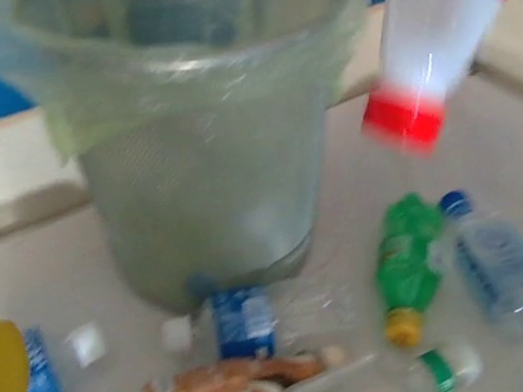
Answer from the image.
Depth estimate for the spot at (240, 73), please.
Around 335 millimetres.
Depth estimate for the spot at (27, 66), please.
Around 333 millimetres.
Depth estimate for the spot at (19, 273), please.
Around 573 millimetres.
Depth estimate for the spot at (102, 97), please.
Around 334 millimetres.
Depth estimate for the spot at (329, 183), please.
Around 665 millimetres.
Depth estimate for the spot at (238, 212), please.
Around 435 millimetres.
